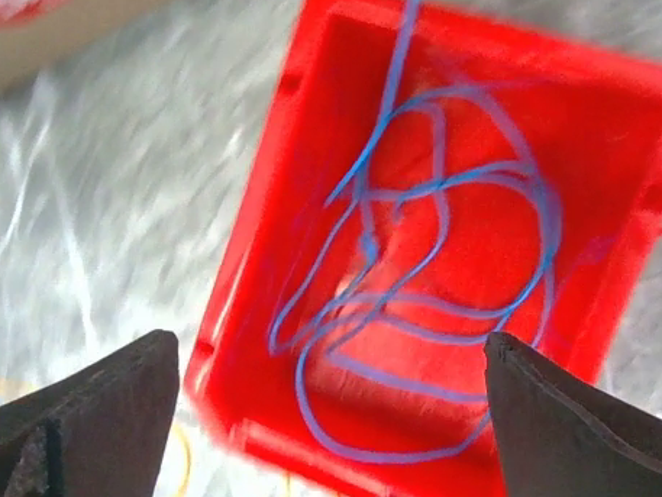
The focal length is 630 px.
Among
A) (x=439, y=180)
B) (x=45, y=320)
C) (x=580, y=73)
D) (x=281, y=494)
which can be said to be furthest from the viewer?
(x=45, y=320)

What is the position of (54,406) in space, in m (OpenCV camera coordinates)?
(-0.041, 0.024, 0.095)

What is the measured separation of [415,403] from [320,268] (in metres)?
0.070

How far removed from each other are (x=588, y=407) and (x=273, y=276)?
0.146 meters

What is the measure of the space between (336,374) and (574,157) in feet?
0.434

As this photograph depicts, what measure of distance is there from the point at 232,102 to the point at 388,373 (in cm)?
13.8

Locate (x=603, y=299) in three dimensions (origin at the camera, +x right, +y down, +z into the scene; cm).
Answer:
(7.7, 1.4, 17.5)

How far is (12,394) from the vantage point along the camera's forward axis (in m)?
0.325

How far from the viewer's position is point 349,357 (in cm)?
27.1

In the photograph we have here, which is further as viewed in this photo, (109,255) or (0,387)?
(0,387)

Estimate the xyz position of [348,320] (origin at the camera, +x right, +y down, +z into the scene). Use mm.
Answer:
(8, 31, 270)

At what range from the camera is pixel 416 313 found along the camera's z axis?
0.861 feet

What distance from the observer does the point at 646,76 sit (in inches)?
6.65

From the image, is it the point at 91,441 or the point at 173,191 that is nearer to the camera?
the point at 91,441

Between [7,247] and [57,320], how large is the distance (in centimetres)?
4.6

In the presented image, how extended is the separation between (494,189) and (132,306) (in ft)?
0.580

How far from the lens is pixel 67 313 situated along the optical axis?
31.3 cm

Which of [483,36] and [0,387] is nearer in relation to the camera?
[483,36]

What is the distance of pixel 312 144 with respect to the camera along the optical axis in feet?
0.698

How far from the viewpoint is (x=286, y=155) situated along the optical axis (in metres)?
0.198

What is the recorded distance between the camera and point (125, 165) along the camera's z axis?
30.1 centimetres

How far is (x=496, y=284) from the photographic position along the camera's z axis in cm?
25.3

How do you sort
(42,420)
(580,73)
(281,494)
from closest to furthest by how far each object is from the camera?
(42,420) < (580,73) < (281,494)
